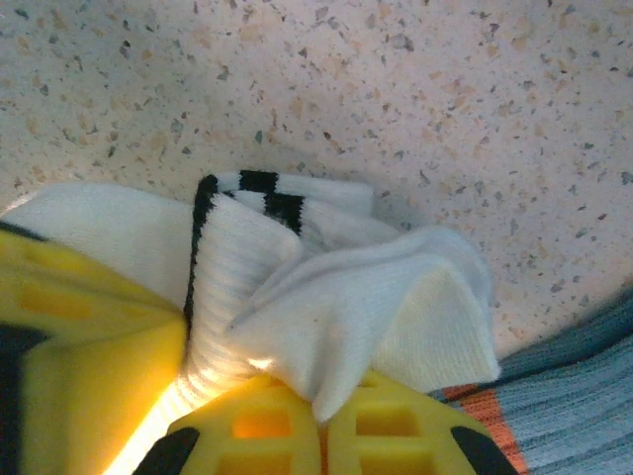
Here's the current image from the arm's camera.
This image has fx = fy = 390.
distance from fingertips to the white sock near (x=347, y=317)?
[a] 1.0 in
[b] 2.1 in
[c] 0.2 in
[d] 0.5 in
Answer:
[a]
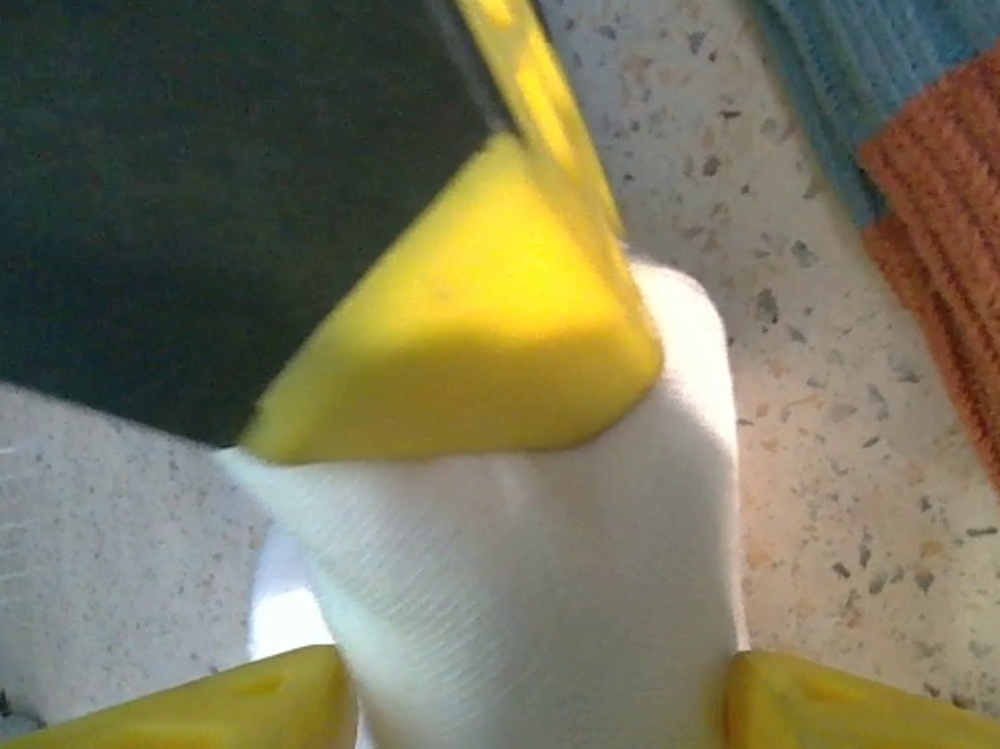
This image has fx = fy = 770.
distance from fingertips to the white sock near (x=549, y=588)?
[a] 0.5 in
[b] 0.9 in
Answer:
[b]
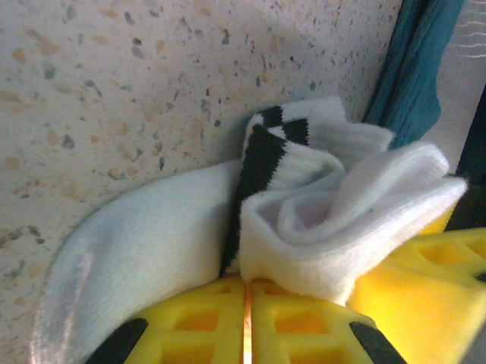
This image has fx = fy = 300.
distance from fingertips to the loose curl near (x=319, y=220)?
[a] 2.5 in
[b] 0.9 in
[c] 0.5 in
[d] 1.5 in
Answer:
[d]
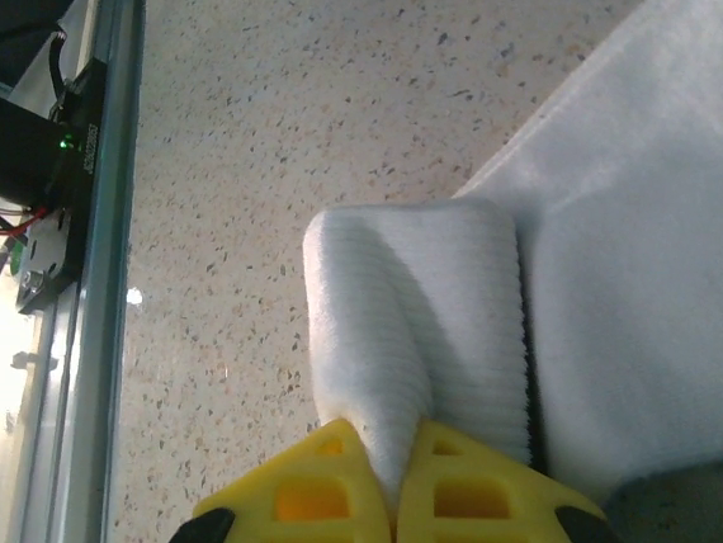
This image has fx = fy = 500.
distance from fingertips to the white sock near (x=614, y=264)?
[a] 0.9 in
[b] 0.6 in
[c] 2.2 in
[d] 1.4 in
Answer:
[c]
